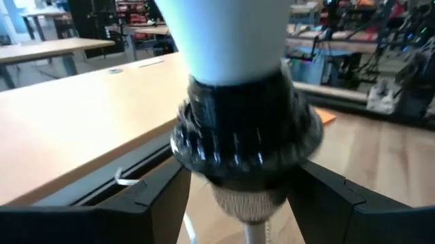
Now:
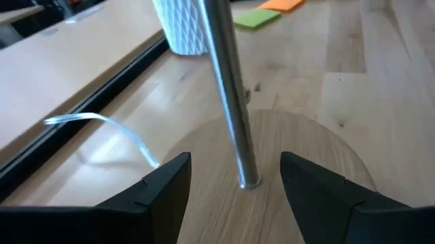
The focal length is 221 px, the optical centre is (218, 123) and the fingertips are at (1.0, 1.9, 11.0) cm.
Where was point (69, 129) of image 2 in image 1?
[114, 189]
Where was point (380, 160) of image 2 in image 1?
out of view
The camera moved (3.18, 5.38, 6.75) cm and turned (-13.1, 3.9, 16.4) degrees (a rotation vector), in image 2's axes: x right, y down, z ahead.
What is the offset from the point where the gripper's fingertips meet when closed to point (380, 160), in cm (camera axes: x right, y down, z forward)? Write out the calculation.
In image 1: out of view, so can't triangulate
Estimated depth: about 16.7 cm
Right of the camera: about 12.4 cm
Down from the camera: about 2.8 cm
Offset = (right, down, depth) - fingertips = (12.4, 2.8, 16.7) - (1.0, 1.9, 11.0) = (11.4, 0.9, 5.7) cm
Would the fingertips close on that exact spot? no
